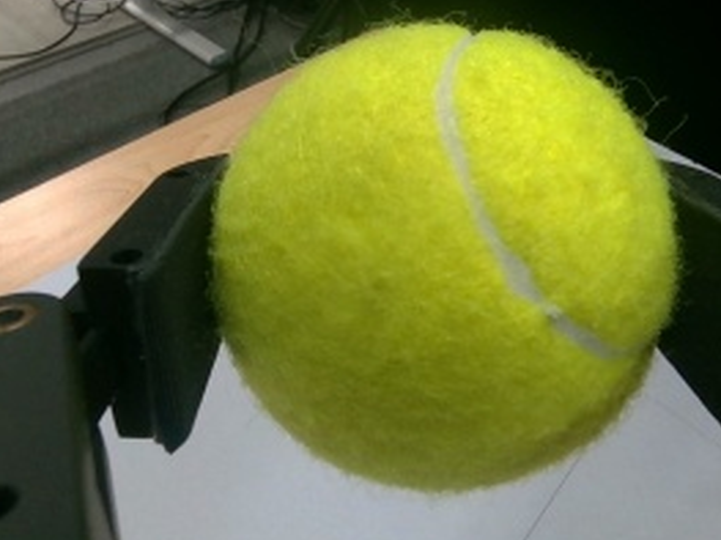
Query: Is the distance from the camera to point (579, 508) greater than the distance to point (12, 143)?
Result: no
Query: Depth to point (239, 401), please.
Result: 0.32 m
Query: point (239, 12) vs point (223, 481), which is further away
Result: point (239, 12)
